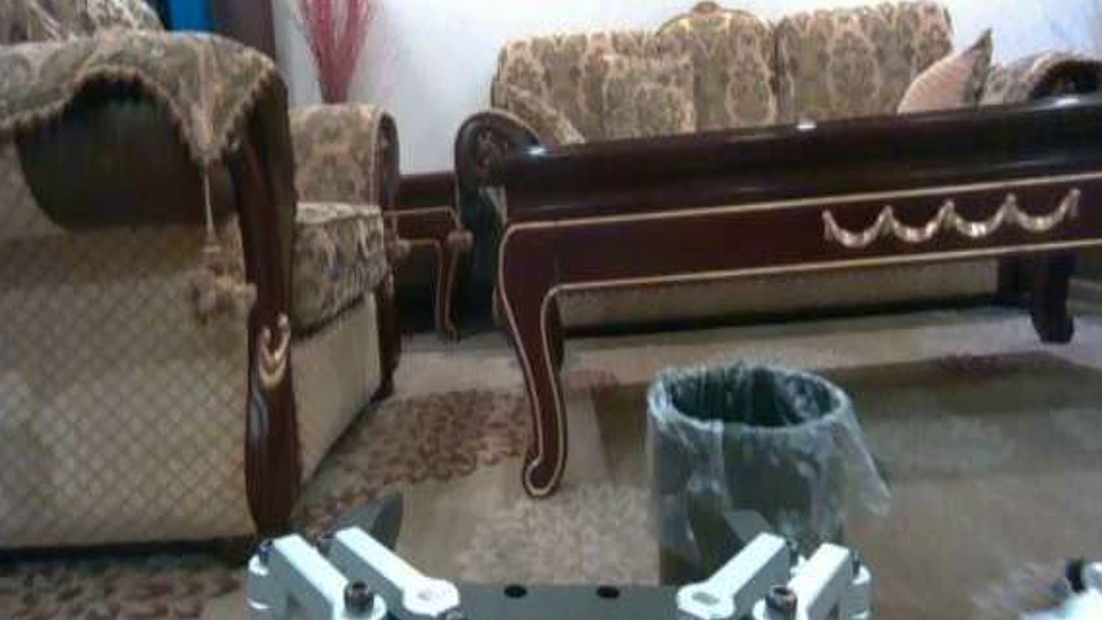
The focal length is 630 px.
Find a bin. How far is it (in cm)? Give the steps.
Pixel: (750, 465)
Edges: (652, 479), (869, 450)
Apparent span = sqrt((869 - 652)^2 + (479 - 450)^2) = 219 px
Actual span: about 23.5 cm
Depth = focal length * actual span / apparent span = 630 * 23.5 / 219 = 67.6 cm
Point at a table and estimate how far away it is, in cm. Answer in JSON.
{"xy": [798, 212], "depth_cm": 114.1}
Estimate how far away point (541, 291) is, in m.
1.18
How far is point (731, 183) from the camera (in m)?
1.14
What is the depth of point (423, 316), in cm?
251.5
